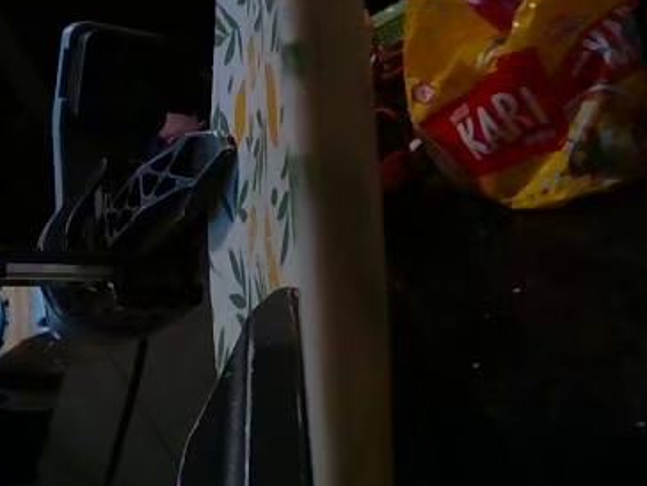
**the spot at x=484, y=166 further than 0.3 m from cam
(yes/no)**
Yes.

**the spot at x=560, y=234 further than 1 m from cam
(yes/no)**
No.

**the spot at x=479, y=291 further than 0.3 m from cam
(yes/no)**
Yes.

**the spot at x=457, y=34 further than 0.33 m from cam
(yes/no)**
Yes.

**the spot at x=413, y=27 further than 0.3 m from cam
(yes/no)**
Yes.

